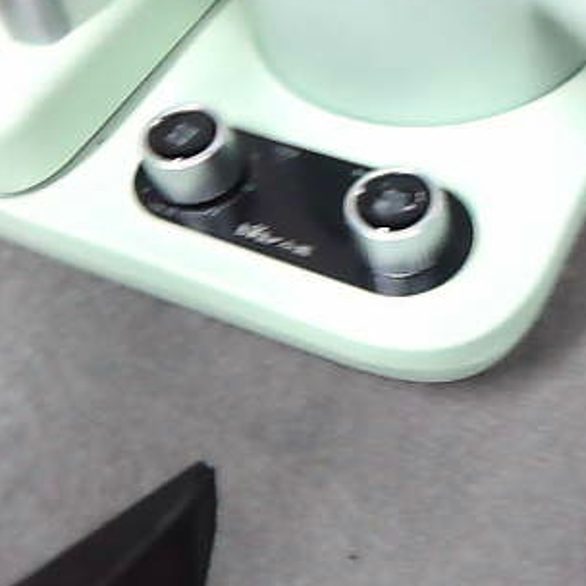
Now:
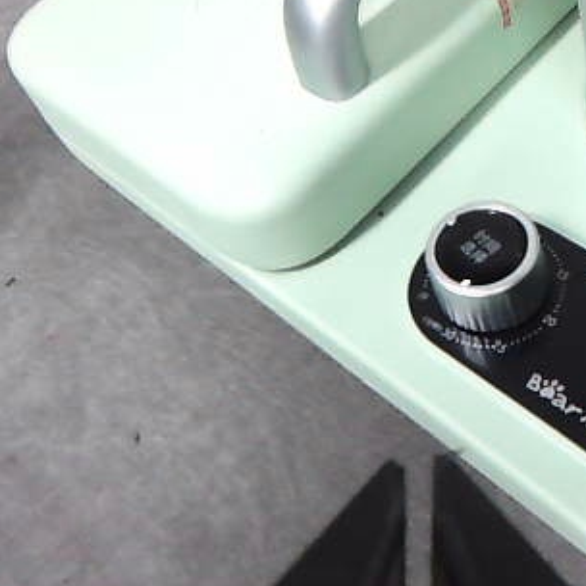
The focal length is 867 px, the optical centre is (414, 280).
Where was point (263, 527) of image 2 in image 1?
[39, 422]
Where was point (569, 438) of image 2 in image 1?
[273, 258]
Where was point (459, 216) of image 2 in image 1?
[163, 117]
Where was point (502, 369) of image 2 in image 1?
[215, 225]
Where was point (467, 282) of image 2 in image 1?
[176, 159]
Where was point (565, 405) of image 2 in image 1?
[268, 239]
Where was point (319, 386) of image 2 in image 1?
[73, 308]
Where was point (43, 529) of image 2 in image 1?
out of view
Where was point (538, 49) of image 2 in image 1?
[213, 8]
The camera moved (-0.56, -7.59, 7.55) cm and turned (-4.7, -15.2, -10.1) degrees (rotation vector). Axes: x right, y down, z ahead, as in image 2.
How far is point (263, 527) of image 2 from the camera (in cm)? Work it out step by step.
Match in image 1: (39, 422)
Lens distortion: small
Without the rotation = (39, 422) rotated by (4.7, 15.2, 10.1) degrees = (279, 299)
Disparity in y = 299 - 527 = -228 px
Pixels from centre = 299 - 280 = 19 px
Depth = (focal length × move down - pixels from centre × move ahead) / disparity = (867 × (-7.59) - 19 × 7.55) / (-228) = (-6580.53 - 143.45) / (-228) = -6723.98 / (-228) = 29.5 cm
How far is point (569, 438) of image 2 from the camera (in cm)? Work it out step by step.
Match in image 1: (273, 258)
Lens distortion: small
Without the rotation = (273, 258) rotated by (4.7, 15.2, 10.1) degrees = (516, 183)
Disparity in y = 183 - 438 = -255 px
Pixels from centre = 183 - 280 = -97 px
Depth = (focal length × move down - pixels from centre × move ahead) / disparity = (867 × (-7.59) - (-97) × 7.55) / (-255) = (-6580.53 - (-732.35)) / (-255) = -5848.18 / (-255) = 22.9 cm
